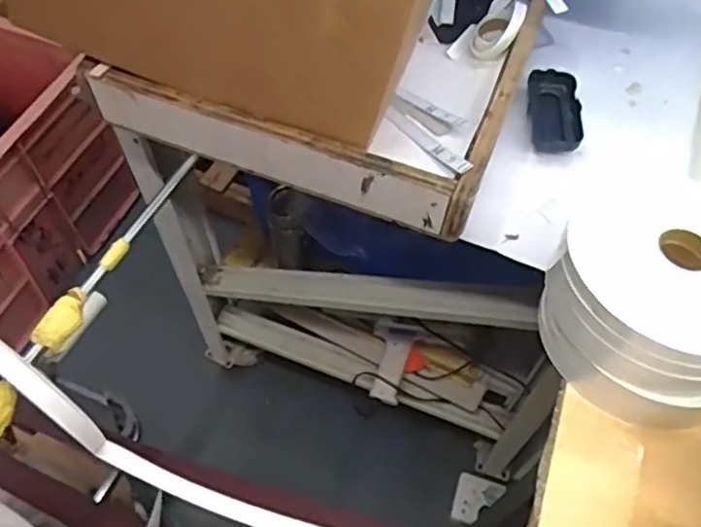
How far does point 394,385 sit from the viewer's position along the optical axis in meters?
1.066

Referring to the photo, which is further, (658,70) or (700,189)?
(658,70)

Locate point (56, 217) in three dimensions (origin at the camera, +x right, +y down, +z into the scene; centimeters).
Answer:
(-60.7, -9.5, 132.1)

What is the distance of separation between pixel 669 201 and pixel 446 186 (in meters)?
0.254

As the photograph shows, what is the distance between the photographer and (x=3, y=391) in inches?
20.14

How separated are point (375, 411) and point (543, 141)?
30.96 inches

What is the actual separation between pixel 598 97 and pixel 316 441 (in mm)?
895

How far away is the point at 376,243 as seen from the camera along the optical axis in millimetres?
919

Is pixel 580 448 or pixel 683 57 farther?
pixel 683 57

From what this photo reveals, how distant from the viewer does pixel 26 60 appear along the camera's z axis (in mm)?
1498

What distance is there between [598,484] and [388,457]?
0.858 metres

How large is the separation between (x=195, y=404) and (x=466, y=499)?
60.3 cm

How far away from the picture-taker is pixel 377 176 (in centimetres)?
56.2

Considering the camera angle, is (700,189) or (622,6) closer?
(700,189)

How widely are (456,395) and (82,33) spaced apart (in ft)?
2.702

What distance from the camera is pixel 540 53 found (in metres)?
0.724

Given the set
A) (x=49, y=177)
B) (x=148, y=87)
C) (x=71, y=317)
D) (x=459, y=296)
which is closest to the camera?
(x=71, y=317)

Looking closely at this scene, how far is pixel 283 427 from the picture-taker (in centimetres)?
133.7

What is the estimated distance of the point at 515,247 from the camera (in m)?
0.605

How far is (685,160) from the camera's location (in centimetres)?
66.8

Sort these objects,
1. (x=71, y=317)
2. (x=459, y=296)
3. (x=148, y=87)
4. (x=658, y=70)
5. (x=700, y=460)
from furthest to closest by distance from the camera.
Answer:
(x=459, y=296) → (x=658, y=70) → (x=148, y=87) → (x=71, y=317) → (x=700, y=460)

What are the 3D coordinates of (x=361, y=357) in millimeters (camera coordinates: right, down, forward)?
(19, 161, 1098)

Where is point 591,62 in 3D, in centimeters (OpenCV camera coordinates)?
(27.6, -22.9, 73.0)
